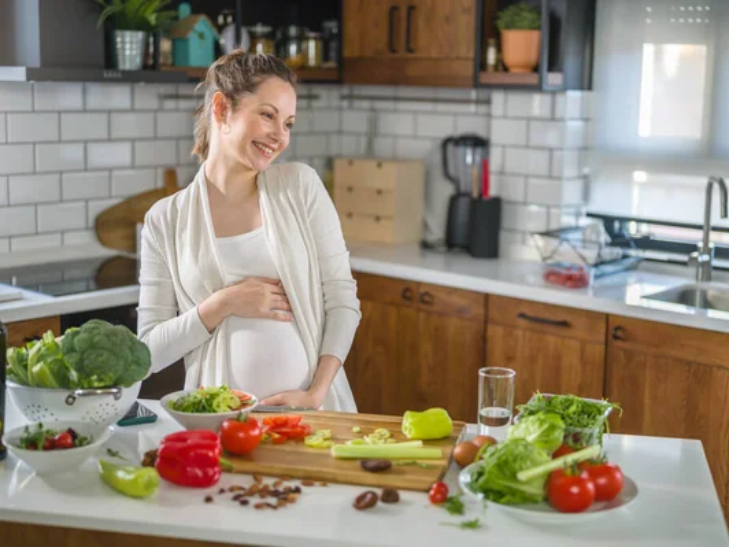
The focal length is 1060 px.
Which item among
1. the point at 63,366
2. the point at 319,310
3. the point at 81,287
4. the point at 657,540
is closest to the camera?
the point at 657,540

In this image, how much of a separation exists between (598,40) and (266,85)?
218 centimetres

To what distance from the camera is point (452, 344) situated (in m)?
4.13

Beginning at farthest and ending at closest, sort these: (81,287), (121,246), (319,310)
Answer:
1. (121,246)
2. (81,287)
3. (319,310)

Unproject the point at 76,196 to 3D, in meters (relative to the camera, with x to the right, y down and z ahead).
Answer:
(-1.16, -0.31, 4.30)

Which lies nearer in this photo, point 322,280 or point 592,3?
point 322,280

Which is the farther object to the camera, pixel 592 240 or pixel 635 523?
pixel 592 240

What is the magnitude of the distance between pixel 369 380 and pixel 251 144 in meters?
2.01

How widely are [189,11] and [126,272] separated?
1.11 meters

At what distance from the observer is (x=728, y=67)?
3957 millimetres

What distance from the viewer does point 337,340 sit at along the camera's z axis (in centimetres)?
274

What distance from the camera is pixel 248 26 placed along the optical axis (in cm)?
465

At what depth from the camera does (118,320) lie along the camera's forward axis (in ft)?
12.2

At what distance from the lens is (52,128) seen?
4.16 metres

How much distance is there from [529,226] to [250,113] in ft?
7.06

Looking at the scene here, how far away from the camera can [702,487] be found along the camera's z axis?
77.2 inches

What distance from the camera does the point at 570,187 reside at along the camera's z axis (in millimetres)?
4388

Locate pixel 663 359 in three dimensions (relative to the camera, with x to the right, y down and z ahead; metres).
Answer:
(1.00, 0.29, 3.52)

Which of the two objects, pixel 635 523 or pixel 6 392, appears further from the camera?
pixel 6 392

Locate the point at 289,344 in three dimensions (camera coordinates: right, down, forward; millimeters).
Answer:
(-190, 181, 2704)

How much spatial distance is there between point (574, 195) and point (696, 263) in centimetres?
67

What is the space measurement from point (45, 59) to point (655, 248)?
2443 mm

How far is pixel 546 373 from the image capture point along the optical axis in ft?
12.7
